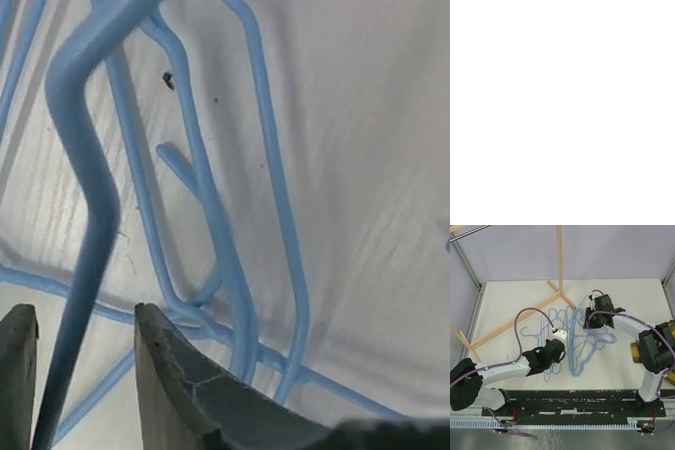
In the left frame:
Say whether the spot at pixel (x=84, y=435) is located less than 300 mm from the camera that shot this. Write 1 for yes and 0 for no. 1
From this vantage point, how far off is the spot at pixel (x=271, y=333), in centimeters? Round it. 20 cm
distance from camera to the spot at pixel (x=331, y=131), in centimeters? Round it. 18 cm
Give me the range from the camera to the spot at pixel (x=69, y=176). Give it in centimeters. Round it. 19 cm
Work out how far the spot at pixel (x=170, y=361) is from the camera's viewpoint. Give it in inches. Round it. 4 in
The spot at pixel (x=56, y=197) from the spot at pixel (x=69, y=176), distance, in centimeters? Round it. 1 cm
